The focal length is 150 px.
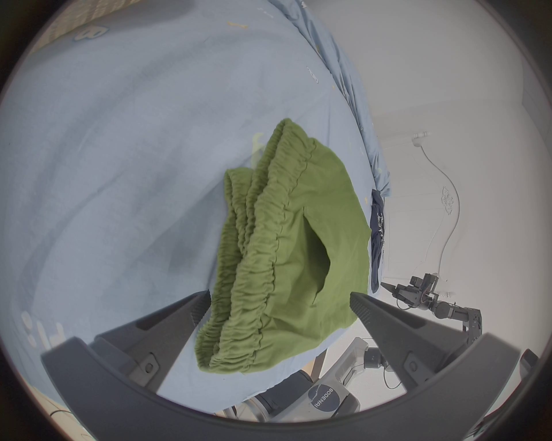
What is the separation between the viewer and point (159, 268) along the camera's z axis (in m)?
0.08

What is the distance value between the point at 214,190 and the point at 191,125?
0.06 meters

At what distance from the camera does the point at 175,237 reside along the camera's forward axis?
0.09 meters

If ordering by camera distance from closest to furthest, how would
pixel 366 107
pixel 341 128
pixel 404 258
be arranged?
pixel 341 128 < pixel 366 107 < pixel 404 258

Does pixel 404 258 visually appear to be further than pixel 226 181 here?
Yes

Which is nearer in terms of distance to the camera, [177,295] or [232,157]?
[177,295]

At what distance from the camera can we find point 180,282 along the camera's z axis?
0.09 m

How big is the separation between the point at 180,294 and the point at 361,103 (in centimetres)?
84.9

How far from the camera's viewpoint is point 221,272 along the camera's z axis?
100mm

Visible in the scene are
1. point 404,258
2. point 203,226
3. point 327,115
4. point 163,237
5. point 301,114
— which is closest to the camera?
point 163,237

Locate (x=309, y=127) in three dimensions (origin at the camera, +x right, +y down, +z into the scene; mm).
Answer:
(57, -162, 229)

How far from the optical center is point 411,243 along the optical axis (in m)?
0.88

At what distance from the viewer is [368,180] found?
61.5 cm

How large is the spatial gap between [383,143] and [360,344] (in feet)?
5.55

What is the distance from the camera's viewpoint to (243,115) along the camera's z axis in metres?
0.13

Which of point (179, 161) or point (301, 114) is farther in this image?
point (301, 114)

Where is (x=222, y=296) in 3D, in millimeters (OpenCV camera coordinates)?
(-37, 53, 93)

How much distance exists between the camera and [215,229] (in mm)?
112

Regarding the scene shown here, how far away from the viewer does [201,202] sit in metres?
0.10

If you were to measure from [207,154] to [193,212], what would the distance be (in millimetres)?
49

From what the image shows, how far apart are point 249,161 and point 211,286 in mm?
116

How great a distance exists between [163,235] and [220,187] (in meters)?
0.06

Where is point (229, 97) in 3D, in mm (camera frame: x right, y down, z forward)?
(-47, -124, 119)
